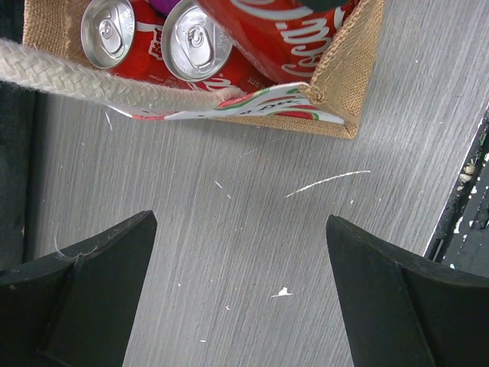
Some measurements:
Horizontally, the red cola can at 284,37 is offset from the gripper to the right.
Along the camera's viewing axis, the red cola can at 284,37 is 0.13m out.
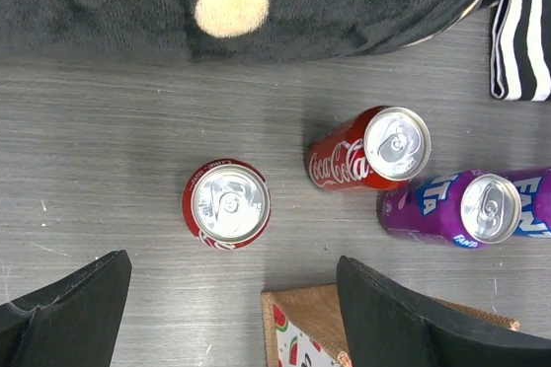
Horizontally, the red Coca-Cola can at 377,151 is offset from the gripper to the right.
Along the camera's viewing axis, the cola can at 225,193 is 0.26m out.
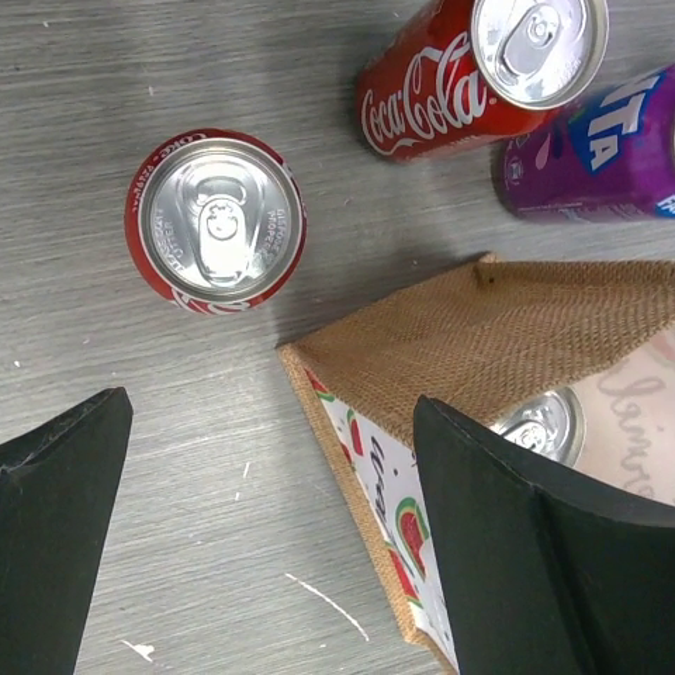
Horizontally, the cola can at 214,207 is offset from the gripper to the left.
Along the camera's viewing axis, the red Coca-Cola can at 473,73 is 0.19m out.
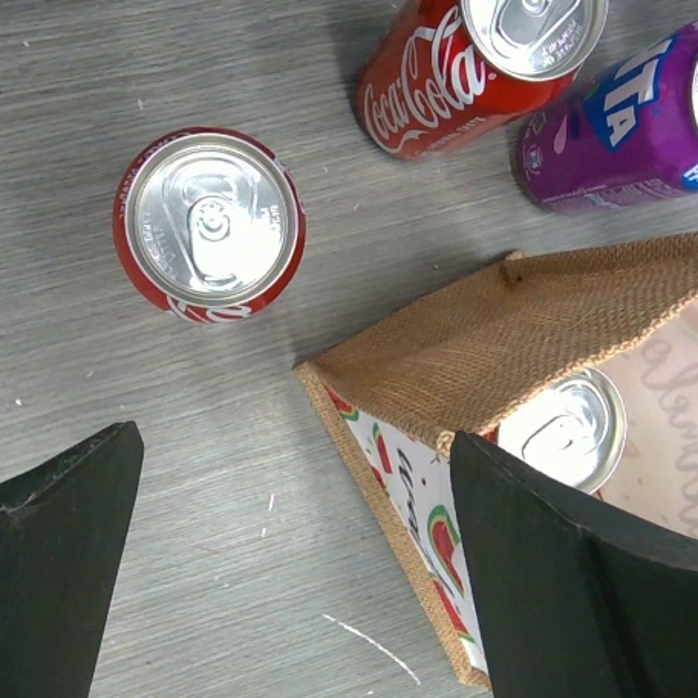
Horizontally, the red Coca-Cola can at 458,68 is offset from the gripper to the right.
Along the camera's viewing axis, the red Coca-Cola can at 458,68 is 0.21m out.
